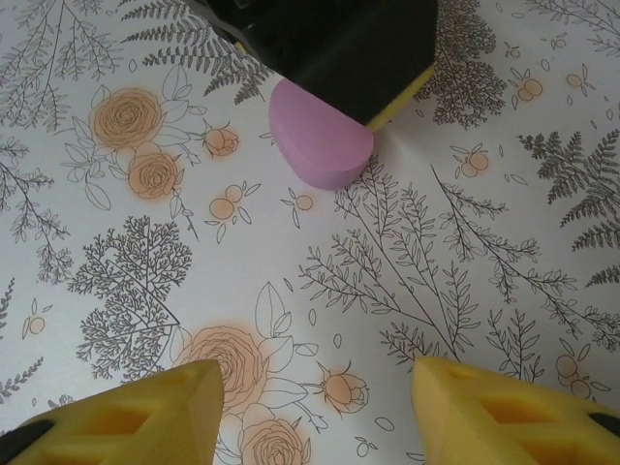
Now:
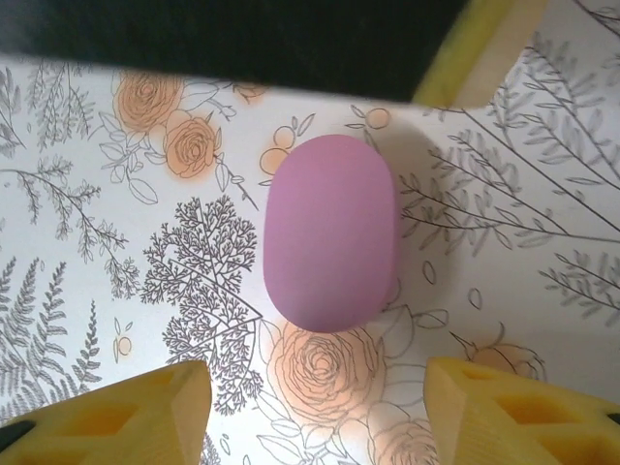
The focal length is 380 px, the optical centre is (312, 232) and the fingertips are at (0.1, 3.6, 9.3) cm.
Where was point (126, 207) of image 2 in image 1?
[76, 205]
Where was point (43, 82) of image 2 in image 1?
[18, 68]
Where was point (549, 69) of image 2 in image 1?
[413, 208]
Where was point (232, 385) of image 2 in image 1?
[138, 375]
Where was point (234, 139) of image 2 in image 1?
[193, 182]
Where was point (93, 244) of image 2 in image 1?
[30, 227]
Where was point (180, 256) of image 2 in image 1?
[119, 259]
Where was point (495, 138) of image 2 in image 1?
[374, 239]
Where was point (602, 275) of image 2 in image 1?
[412, 340]
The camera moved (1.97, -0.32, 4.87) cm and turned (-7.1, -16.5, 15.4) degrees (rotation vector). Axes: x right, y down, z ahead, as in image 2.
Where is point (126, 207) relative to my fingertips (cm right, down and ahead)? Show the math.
Same point in image 1: (76, 205)
Lens distortion: small
With the camera's turn undone = (76, 205) rotated by (7.1, 16.5, -15.4) degrees = (201, 207)
Parallax in x = 201 - 126 = 75 px
Pixels from centre = 201 - 312 = -111 px
Depth = (focal length · move right - pixels from centre · move ahead) / parallax = (380 · 1.97 - (-111) · 4.87) / 75 = (748.6 - (-540.57)) / 75 = 1289.17 / 75 = 17.2 cm
Right of the camera = (x - centre x) · depth / focal length = (126 - 312) · 17.2 / 380 = -8.4 cm
Down from the camera = (y - centre y) · depth / focal length = (207 - 232) · 17.2 / 380 = -1.1 cm
From the fingertips = (right, down, depth) - fingertips = (-8.4, -1.1, 17.2) - (0.1, 3.6, 9.3) = (-8.5, -4.7, 7.9) cm
Between the fingers? no
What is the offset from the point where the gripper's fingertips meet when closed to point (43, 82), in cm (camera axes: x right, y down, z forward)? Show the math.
Same point in image 1: (18, 68)
Lens distortion: small
With the camera's turn undone = (18, 68) rotated by (7.1, 16.5, -15.4) degrees = (122, 105)
Parallax in x = 122 - 43 = 79 px
Pixels from centre = 122 - 312 = -190 px
Depth = (focal length · move right - pixels from centre · move ahead) / parallax = (380 · 1.97 - (-190) · 4.87) / 79 = (748.6 - (-925.3)) / 79 = 1673.9 / 79 = 21.2 cm
Right of the camera ≈ -15.3 cm
Down from the camera ≈ -8.4 cm
From the fingertips = (right, down, depth) - fingertips = (-15.3, -8.4, 21.2) - (0.1, 3.6, 9.3) = (-15.4, -12.0, 11.9) cm
Between the fingers? no
